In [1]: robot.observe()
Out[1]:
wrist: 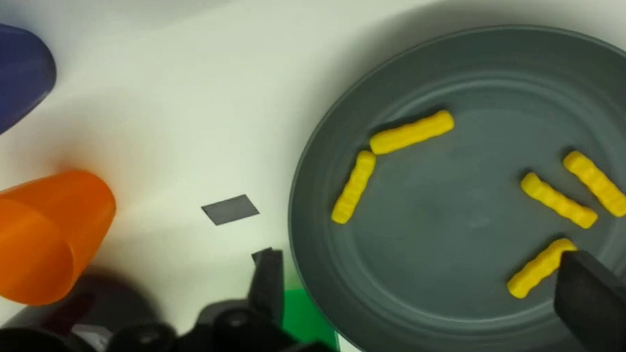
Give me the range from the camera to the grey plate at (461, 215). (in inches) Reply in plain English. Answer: The grey plate at (461, 215) sits about 13.8 inches away.
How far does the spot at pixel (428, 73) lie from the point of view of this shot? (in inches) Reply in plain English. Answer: Around 12.1 inches.
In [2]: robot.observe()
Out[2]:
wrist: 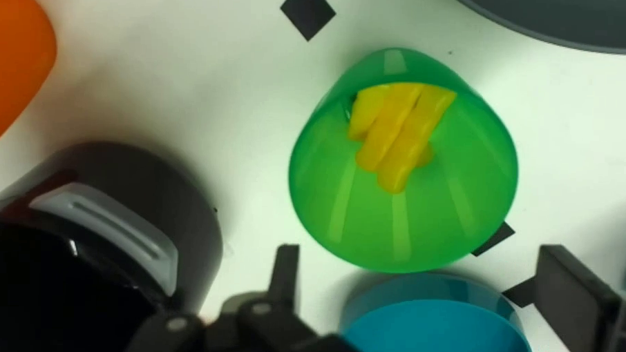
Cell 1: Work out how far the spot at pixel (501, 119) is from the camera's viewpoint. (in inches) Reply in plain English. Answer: Looks like 12.7 inches.
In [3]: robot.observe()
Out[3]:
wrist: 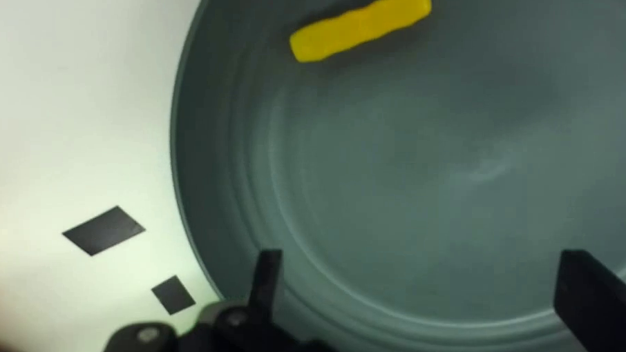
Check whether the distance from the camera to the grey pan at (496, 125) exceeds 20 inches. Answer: nope
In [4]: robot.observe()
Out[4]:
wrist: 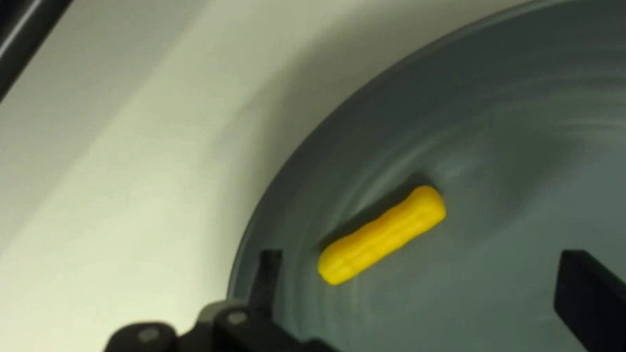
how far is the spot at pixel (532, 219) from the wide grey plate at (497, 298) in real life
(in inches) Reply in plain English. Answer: roughly 1.6 inches
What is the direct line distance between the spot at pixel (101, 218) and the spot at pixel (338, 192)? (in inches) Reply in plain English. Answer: The distance is about 3.9 inches.
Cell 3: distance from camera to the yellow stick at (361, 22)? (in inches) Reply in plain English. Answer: Its depth is about 7.6 inches.
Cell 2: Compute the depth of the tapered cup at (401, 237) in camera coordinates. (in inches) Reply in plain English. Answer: Roughly 8.2 inches.
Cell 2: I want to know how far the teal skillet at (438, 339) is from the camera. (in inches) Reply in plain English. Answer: 12.5 inches or so.
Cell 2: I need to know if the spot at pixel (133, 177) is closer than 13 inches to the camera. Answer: yep
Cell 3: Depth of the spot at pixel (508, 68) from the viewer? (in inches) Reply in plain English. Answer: I'd say 8.1 inches.
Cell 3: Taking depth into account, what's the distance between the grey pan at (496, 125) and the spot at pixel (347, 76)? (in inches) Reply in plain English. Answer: roughly 2.6 inches
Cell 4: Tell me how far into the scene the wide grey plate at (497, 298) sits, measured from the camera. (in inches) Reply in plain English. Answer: Estimated at 8.4 inches.
